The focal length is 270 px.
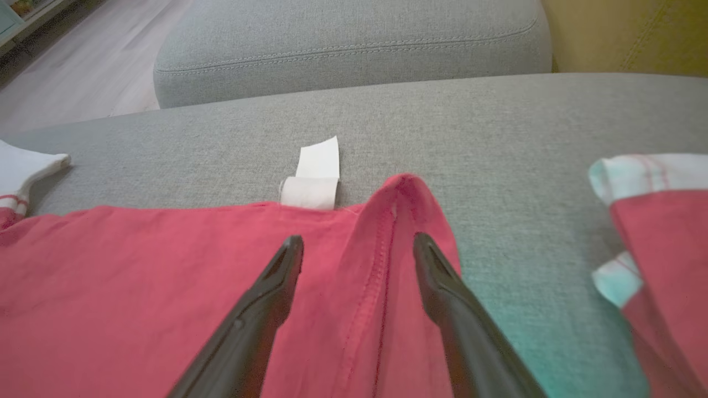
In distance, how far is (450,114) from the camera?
0.577 ft

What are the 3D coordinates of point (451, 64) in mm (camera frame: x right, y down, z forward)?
(108, -174, 299)

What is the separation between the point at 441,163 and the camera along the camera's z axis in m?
0.148

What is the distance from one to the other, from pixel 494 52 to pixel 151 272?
36.5 cm

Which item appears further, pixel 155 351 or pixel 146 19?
pixel 146 19

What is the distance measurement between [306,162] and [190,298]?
91mm

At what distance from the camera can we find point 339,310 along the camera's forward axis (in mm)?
106

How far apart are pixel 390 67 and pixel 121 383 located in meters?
0.344

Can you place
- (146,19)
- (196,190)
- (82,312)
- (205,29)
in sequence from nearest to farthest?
(82,312)
(196,190)
(205,29)
(146,19)

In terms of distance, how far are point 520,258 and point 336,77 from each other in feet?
0.972

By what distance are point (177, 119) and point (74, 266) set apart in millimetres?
144

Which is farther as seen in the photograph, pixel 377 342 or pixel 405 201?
pixel 405 201

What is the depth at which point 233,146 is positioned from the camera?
0.183 m

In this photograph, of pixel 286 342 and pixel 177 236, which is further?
pixel 177 236

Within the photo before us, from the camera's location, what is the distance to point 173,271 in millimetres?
125

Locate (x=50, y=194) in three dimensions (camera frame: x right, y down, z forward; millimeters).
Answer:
(-215, -18, 182)

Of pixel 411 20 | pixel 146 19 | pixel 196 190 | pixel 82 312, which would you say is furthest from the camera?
pixel 146 19

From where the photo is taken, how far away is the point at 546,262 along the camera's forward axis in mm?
110

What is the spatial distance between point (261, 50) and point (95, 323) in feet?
1.094

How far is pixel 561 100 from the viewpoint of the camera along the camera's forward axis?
0.574ft

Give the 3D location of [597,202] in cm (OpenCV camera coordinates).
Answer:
(11.3, -0.9, 12.3)

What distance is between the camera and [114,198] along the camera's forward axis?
6.56 inches

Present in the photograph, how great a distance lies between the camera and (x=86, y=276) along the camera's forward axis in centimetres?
13.0
